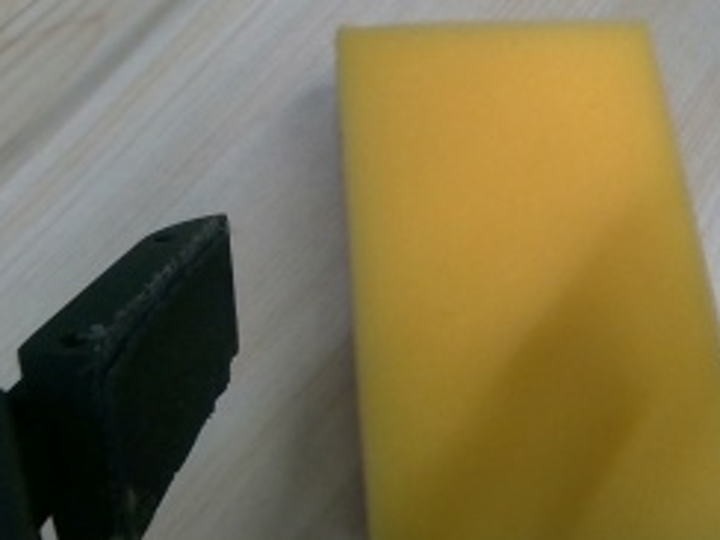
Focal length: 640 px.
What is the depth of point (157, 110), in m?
0.154
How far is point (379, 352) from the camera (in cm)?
11.4
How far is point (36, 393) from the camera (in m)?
0.062
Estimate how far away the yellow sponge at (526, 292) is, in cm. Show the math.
Actual size: about 6.8 cm
Endpoints: (355, 303), (705, 282)
Size in pixels = sqrt((705 - 355)^2 + (303 - 282)^2) = 351 px
Depth = focal length * actual size / size in pixels = 640 * 6.8 / 351 = 12.4 cm
